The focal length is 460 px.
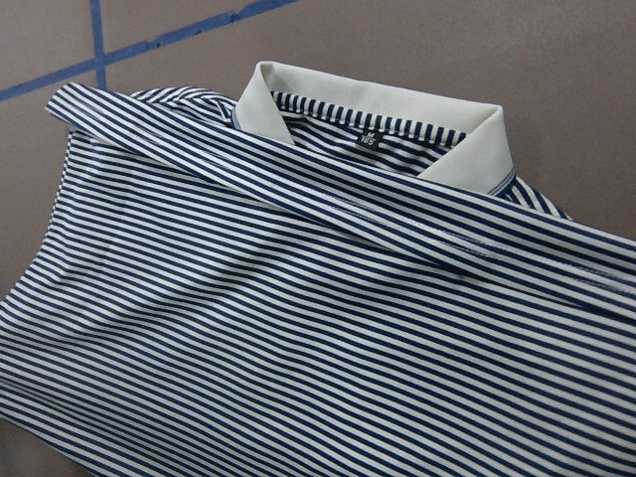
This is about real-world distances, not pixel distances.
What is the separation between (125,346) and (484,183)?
0.28 metres

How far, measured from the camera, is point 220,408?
0.32 metres

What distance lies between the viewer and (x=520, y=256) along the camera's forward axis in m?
0.26

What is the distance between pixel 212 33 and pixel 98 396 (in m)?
0.29

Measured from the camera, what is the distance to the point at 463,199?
10.16 inches

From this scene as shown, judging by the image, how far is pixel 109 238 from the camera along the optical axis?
34.0 cm

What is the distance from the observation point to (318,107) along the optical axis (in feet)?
0.97

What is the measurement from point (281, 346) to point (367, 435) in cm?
7.6

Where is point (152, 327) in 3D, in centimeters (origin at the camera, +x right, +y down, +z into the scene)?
(-12.1, 6.6, 33.4)

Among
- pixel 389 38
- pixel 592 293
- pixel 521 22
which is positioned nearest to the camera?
pixel 592 293

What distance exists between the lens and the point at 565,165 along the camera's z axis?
264 mm

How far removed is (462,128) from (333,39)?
0.368ft

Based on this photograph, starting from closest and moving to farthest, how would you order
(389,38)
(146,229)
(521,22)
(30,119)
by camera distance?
1. (521,22)
2. (389,38)
3. (146,229)
4. (30,119)

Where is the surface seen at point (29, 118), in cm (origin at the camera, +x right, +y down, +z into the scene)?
(-25.4, -10.4, 40.2)

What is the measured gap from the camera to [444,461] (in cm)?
26.3

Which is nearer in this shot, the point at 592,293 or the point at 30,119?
the point at 592,293

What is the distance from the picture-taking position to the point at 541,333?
0.25 m

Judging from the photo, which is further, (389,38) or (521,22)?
(389,38)

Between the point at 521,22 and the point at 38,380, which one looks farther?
the point at 38,380

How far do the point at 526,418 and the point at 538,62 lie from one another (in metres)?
0.20

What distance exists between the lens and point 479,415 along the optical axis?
25.8 centimetres

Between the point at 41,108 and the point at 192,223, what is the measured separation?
0.655 feet

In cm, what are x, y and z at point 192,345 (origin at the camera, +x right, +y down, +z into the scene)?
(-8.9, 7.6, 32.1)
